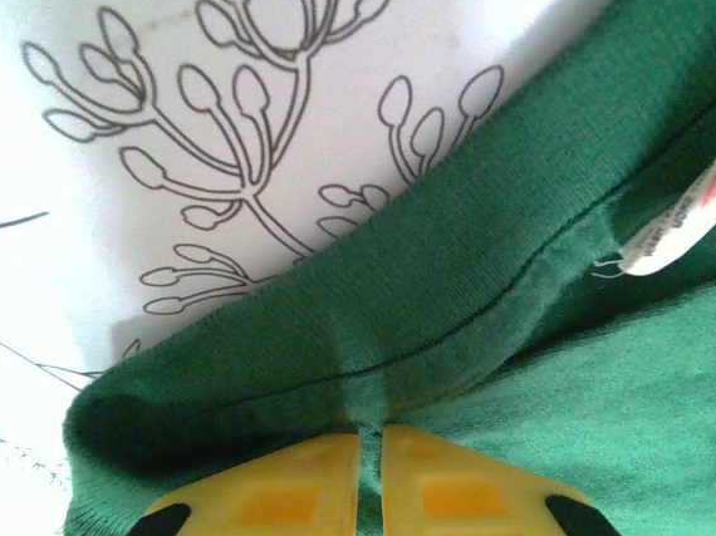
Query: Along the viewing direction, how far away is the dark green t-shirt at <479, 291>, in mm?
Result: 68 mm.
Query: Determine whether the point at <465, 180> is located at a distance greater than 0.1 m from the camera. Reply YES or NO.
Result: NO.
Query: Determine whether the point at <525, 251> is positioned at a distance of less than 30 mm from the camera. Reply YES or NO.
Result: NO.
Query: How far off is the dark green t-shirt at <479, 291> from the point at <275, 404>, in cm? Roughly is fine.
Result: 4 cm.
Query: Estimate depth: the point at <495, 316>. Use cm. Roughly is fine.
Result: 7 cm.
